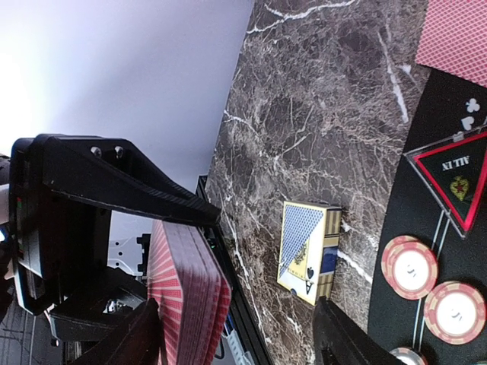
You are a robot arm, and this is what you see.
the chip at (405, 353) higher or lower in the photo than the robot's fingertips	lower
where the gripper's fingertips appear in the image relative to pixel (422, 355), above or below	above
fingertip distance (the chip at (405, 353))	13.4 centimeters
